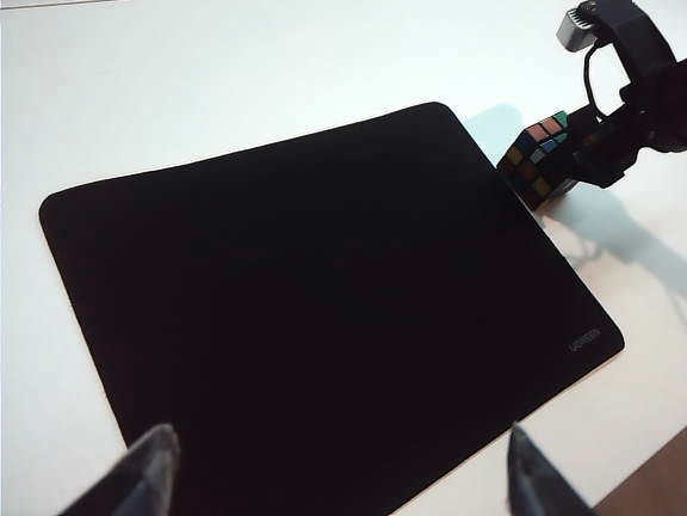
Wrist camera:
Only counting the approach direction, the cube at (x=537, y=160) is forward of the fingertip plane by 38.2 centimetres.
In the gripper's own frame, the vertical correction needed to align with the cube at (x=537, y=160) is 9.7 centimetres down.
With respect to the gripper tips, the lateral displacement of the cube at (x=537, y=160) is 13.3 centimetres to the right.
